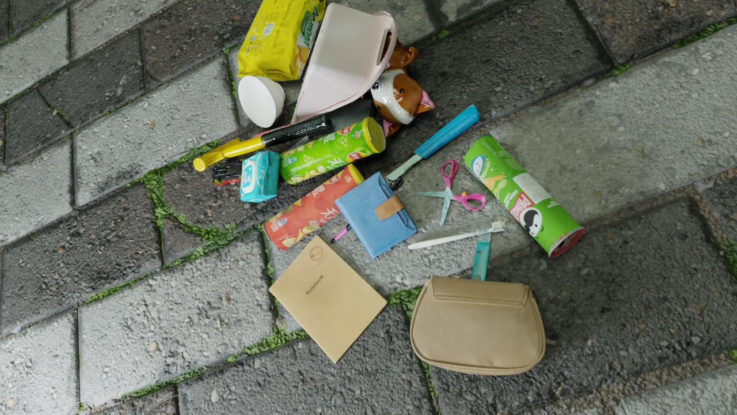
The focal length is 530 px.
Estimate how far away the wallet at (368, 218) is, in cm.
97.4
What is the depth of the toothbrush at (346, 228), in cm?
102.6
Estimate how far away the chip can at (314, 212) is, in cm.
103.7
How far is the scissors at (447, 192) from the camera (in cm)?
97.6
